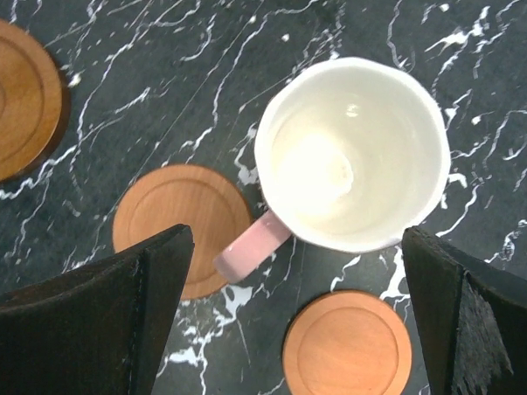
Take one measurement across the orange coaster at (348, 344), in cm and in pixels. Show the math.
Actual size ≈ 8.7 cm
Opposite edges: (285, 343), (410, 343)
Size in the image = 410 − 285 = 125 px
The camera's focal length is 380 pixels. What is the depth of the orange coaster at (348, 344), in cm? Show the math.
Depth = focal length × actual size ÷ size in the image = 380 × 8.7 ÷ 125 = 26.4 cm
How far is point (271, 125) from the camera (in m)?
0.16
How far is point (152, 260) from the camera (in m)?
0.11
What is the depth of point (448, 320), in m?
0.10
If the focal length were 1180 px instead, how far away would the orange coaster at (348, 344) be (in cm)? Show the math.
Depth = focal length × actual size ÷ size in the image = 1180 × 8.7 ÷ 125 = 82.1 cm
